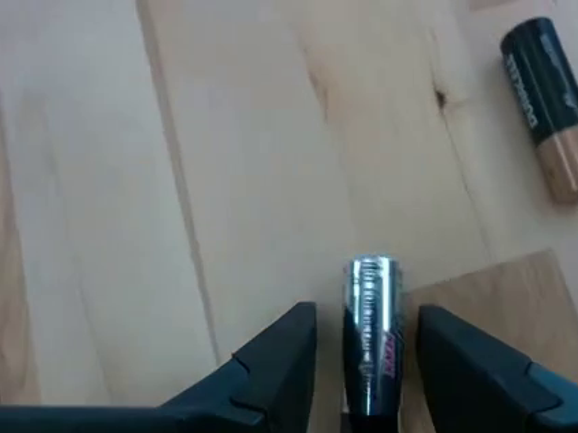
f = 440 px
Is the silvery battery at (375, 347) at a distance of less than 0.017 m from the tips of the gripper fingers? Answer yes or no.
No.

